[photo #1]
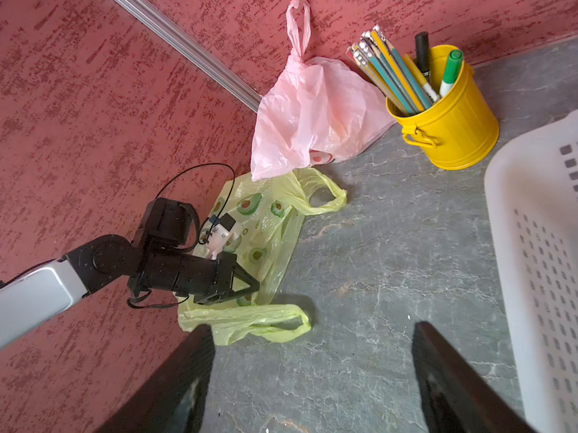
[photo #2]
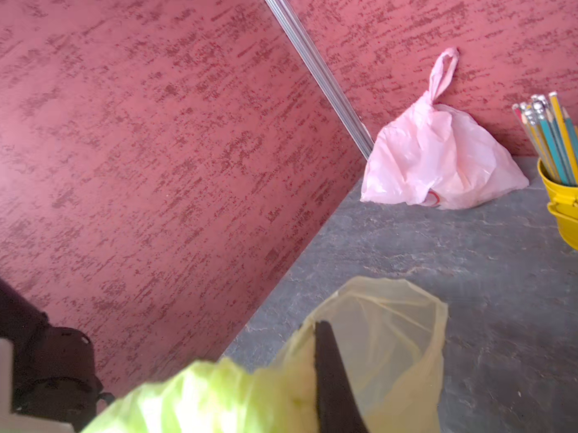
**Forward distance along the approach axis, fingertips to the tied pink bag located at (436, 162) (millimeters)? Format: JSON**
{"answer_mm": 350}

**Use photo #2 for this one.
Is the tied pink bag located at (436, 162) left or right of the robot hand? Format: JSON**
{"answer": "right"}

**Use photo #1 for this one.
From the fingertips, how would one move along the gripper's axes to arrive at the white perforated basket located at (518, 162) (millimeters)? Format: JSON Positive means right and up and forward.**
{"right_mm": 167, "up_mm": 1, "forward_mm": 145}

